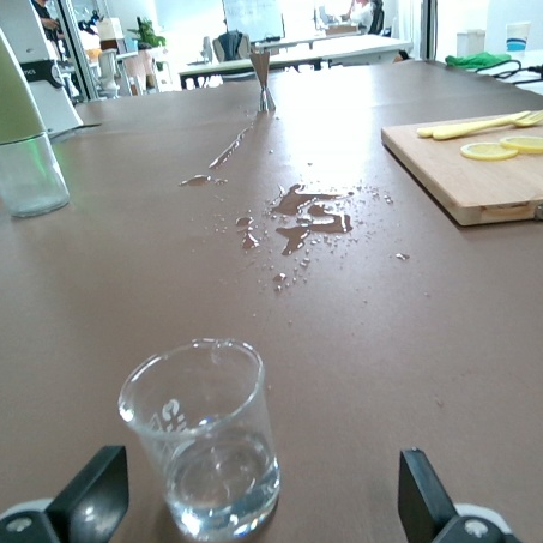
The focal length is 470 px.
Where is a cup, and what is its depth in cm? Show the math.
Location: (192, 402)
Edges: (172, 350), (261, 524)
Size in pixels = √((261 - 172)² + (524 - 350)²) = 195 px
True size ≈ 7.7 cm
Depth = focal length × true size / size in pixels = 470 × 7.7 / 195 = 18.6 cm
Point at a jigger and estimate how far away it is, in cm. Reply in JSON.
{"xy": [261, 59], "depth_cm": 93.1}
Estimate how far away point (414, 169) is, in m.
0.496
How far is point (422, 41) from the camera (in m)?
1.516
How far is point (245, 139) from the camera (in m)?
0.770
